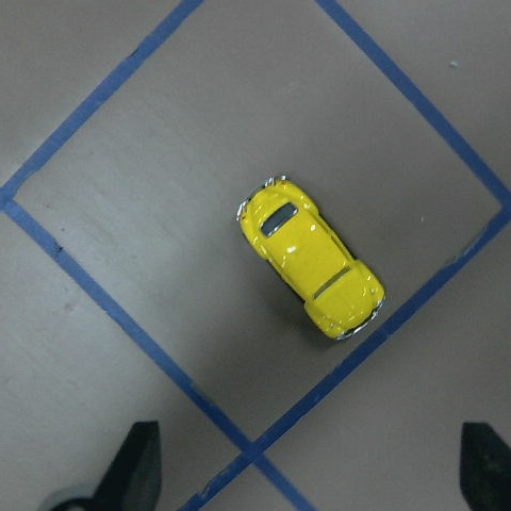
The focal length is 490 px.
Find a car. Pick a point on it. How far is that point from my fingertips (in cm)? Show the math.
Where the fingertips would meet: at (306, 434), depth: about 16.0 cm
Car: at (312, 260), depth: about 29.9 cm
Forward = object depth - fingertip depth = 29.9 - 16.0 = 13.9 cm
Right of the fingertips: about 1.5 cm
Down from the fingertips: about -5.6 cm
Distance = sqrt(forward^2 + right^2 + down^2) = sqrt(13.9^2 + 1.5^2 + (-5.6)^2) = 15.1 cm
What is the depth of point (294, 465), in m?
0.348
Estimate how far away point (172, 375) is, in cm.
34.0
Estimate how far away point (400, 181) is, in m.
0.330
